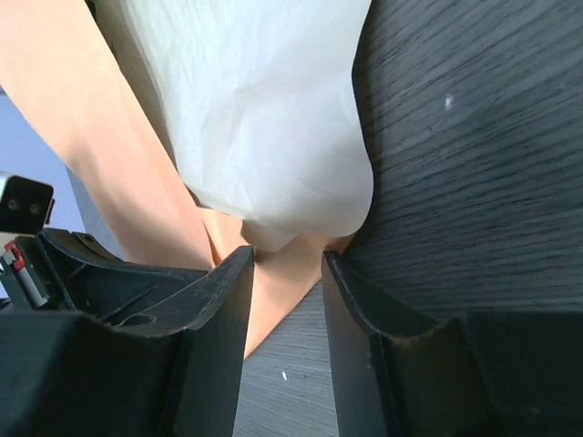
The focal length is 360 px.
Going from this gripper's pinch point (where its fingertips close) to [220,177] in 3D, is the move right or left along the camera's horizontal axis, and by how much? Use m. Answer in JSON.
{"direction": "left", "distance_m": 0.038}

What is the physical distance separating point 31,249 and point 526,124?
10.81 inches

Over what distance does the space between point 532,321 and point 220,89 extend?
18.3 centimetres

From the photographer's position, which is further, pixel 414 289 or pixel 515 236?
pixel 414 289

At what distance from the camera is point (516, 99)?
0.087m

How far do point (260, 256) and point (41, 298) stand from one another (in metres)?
0.149

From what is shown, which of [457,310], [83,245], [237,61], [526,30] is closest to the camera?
[526,30]

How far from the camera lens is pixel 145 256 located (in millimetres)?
313

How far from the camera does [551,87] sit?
0.081m

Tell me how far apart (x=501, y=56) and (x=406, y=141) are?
34 millimetres

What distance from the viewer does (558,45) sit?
7.8 centimetres

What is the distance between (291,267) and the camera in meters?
0.169

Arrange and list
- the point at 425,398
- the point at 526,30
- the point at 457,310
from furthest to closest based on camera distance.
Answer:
the point at 457,310, the point at 526,30, the point at 425,398

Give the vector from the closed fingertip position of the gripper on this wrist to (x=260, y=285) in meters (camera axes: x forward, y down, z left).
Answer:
(0.042, 0.018, 0.014)

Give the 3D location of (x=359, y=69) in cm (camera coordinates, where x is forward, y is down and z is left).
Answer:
(12.0, -5.0, -2.2)

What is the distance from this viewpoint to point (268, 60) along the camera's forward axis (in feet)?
0.506

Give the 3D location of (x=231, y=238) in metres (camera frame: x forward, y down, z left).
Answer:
(0.210, 0.012, 0.036)

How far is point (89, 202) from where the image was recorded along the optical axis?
57.6cm

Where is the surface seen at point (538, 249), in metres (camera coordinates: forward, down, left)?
(0.091, 0.008, -0.063)

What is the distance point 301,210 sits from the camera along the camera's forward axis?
0.507 feet

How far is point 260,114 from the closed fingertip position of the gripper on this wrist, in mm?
69

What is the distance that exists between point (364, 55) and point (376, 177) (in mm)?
41

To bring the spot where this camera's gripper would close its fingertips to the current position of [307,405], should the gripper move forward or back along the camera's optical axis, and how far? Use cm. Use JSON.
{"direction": "forward", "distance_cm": 4.7}

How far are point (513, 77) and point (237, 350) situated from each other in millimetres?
107

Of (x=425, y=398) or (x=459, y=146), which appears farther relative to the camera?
(x=459, y=146)

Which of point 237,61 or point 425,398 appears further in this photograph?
point 237,61

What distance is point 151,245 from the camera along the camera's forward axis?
0.965 feet
